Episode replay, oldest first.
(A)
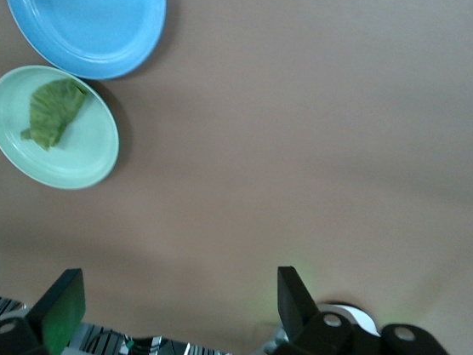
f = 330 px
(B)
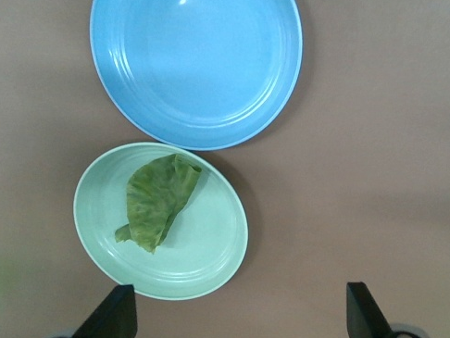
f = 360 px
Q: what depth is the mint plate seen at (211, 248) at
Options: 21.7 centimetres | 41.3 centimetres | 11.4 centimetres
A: 41.3 centimetres
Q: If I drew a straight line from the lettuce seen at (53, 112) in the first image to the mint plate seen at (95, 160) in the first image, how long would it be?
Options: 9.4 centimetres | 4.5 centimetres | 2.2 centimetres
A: 9.4 centimetres
